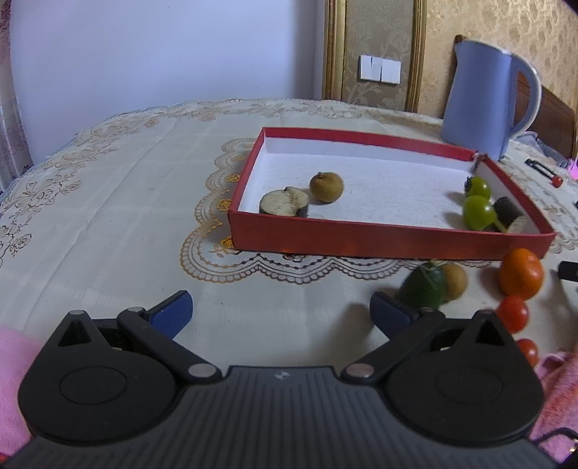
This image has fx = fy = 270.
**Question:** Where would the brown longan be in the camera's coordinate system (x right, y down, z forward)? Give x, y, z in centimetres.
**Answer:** (3.7, -3.5, 22.2)

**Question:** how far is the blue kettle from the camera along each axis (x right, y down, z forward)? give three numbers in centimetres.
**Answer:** (35.8, -23.5, 34.3)

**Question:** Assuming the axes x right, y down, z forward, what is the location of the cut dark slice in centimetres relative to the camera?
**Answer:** (0.2, -1.5, 17.7)

